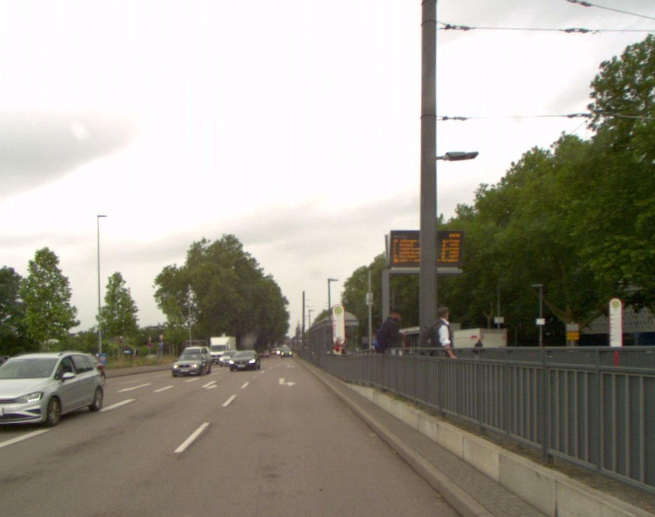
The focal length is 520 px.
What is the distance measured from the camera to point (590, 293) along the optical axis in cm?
5300

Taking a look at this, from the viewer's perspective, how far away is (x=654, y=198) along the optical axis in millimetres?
33042

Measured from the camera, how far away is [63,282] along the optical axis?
33900mm

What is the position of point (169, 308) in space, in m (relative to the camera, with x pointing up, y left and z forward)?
(-6.39, 20.46, 64.76)

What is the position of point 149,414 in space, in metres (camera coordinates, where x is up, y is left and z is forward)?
(-3.93, 4.57, 12.42)

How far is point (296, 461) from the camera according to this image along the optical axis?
6902 mm

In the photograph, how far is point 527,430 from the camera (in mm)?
4486

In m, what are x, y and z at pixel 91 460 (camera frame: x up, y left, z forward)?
(-3.05, 3.62, 7.25)

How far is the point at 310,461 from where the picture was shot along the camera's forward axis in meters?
6.85

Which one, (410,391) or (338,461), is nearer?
(338,461)

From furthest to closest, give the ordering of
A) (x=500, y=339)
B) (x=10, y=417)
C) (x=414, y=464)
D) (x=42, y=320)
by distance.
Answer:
(x=500, y=339) → (x=42, y=320) → (x=10, y=417) → (x=414, y=464)

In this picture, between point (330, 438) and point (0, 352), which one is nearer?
point (330, 438)

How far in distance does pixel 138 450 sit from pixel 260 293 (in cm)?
7188

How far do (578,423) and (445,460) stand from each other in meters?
2.82

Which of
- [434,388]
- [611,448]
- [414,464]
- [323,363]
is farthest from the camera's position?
[323,363]

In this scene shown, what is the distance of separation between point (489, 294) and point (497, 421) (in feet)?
187

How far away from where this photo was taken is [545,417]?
4168 millimetres

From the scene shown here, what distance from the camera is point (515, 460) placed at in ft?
16.5

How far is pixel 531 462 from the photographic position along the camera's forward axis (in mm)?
4345

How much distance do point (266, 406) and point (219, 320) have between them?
64439mm

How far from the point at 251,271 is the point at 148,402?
6323 cm

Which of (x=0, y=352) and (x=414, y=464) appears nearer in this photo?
(x=414, y=464)

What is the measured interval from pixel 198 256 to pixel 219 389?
57178 mm
